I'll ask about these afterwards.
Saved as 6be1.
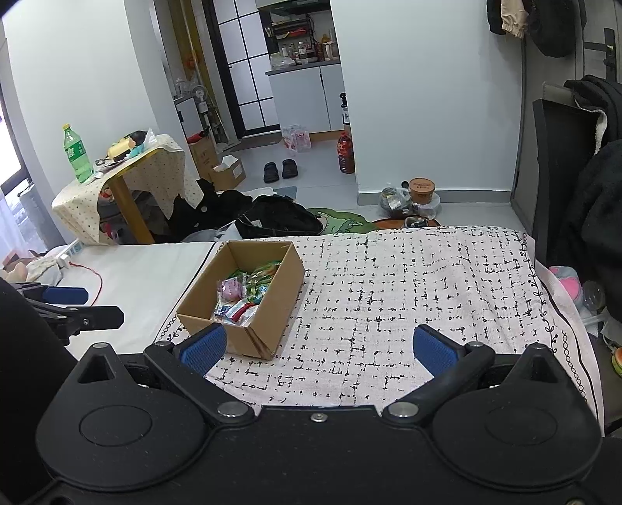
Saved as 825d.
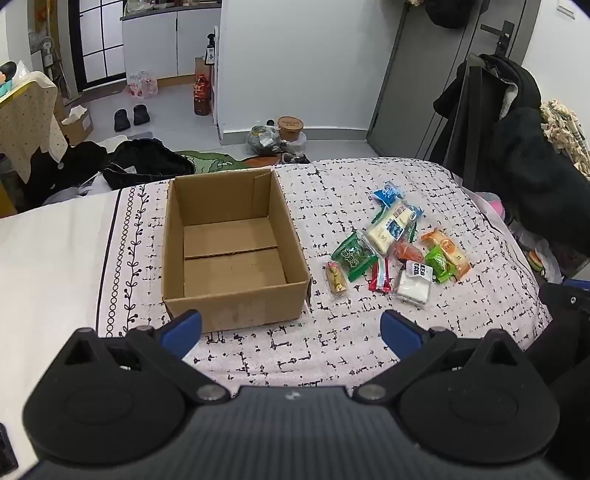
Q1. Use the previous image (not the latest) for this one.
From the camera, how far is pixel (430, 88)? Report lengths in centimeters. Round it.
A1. 116

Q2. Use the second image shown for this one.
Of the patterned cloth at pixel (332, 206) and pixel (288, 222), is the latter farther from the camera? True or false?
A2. false

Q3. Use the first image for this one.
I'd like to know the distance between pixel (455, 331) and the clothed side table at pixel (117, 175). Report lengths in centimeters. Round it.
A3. 100

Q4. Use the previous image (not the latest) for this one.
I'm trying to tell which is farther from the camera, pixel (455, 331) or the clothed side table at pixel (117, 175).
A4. clothed side table at pixel (117, 175)

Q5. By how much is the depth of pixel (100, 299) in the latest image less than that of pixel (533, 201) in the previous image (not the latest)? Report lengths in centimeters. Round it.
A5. 81

